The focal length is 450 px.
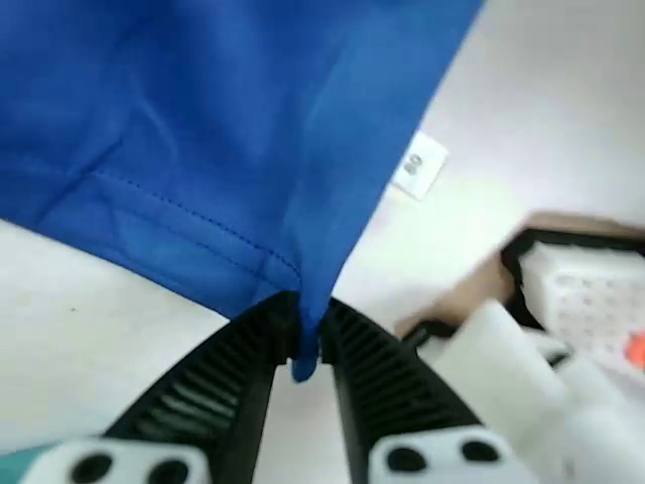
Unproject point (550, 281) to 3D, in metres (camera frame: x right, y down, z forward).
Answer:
(0.084, 0.015, 0.168)

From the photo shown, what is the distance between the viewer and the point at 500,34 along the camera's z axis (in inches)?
5.27

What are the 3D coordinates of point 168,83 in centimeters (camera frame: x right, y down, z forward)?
(-4.2, -4.3, 12.5)

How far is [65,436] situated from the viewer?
0.615 ft

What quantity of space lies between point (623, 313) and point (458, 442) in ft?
0.461

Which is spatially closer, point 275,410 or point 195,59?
point 195,59

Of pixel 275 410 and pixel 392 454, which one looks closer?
pixel 392 454

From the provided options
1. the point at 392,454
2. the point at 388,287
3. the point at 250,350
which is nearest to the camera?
the point at 392,454

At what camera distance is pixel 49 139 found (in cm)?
12.8

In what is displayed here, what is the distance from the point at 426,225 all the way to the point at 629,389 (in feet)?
0.272

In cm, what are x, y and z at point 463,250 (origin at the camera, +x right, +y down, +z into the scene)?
(5.3, 0.3, 17.1)

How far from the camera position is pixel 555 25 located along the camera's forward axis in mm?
135

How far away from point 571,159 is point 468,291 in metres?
0.062

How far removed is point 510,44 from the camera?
0.446 feet

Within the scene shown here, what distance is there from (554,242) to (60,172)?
0.563 feet

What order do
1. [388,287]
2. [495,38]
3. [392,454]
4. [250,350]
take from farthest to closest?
[388,287], [495,38], [250,350], [392,454]

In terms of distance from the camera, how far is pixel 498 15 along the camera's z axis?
13.1 cm

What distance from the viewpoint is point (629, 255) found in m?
0.181

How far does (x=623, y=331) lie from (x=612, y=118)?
8.8cm

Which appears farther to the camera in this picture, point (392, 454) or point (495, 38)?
point (495, 38)

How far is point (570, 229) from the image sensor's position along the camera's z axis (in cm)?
17.7

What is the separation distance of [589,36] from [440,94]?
0.156ft

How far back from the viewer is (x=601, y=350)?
0.189 m
